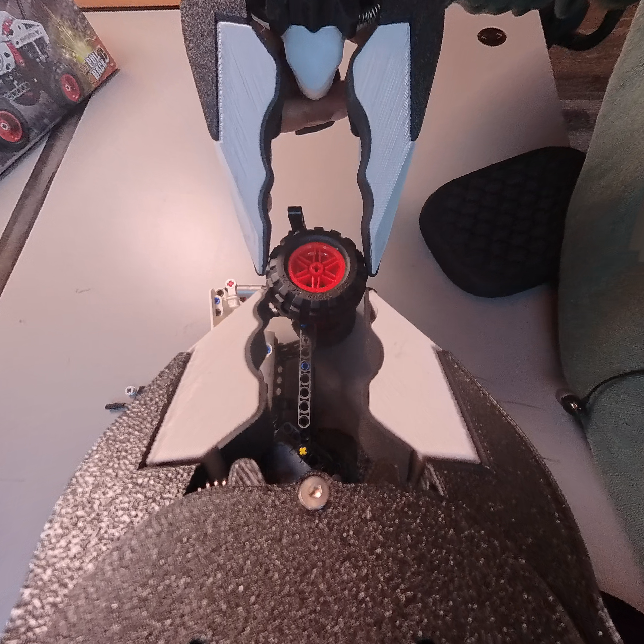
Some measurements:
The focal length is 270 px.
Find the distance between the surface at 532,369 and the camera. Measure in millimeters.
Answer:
226 millimeters
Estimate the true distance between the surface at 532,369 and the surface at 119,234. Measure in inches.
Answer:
16.5 inches
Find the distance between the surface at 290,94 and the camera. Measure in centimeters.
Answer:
15.4 centimeters
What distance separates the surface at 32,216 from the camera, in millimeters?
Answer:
302 millimeters
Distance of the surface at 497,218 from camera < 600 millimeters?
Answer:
yes
